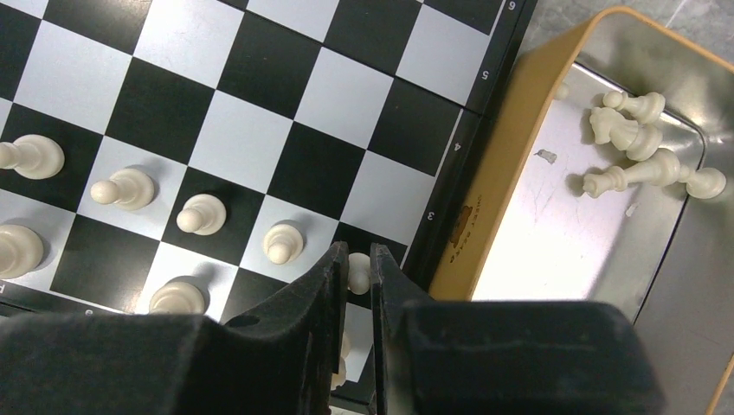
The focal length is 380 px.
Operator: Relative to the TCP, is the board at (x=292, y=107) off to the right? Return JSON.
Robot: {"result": false}
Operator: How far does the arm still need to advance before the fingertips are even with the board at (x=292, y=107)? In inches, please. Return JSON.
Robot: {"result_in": 1.8}
